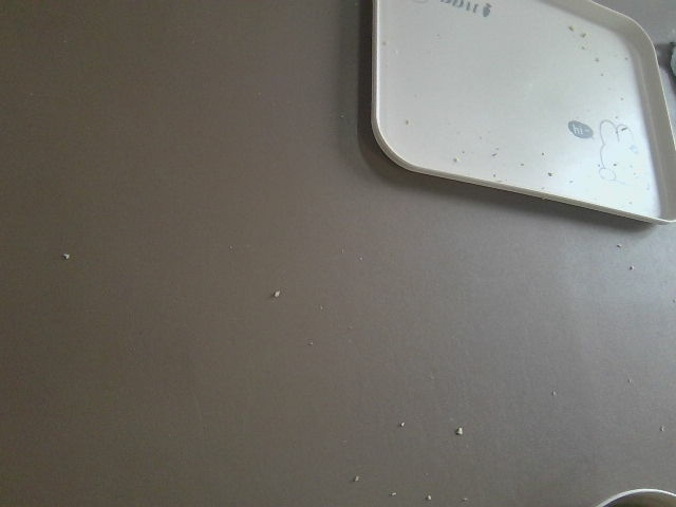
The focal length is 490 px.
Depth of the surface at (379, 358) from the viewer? Its depth is about 11.9 in.
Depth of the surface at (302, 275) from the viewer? Its depth is about 11.7 in.
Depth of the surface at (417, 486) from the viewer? Its depth is about 11.4 in.
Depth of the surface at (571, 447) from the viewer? Its depth is about 13.2 in.
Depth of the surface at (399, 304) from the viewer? Its depth is about 12.5 in.
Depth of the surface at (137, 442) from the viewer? Its depth is about 9.6 in.
